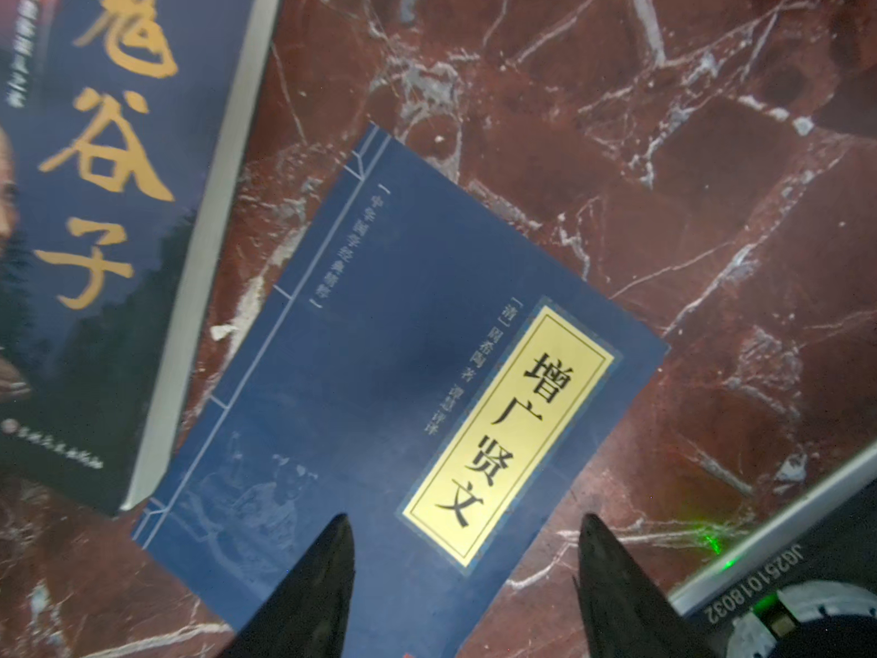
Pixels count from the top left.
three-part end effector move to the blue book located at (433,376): 0.5in to the left, 0.3in up, 2.1in forward
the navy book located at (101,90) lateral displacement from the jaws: 5.0in to the left
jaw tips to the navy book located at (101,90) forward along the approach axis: 3.4in
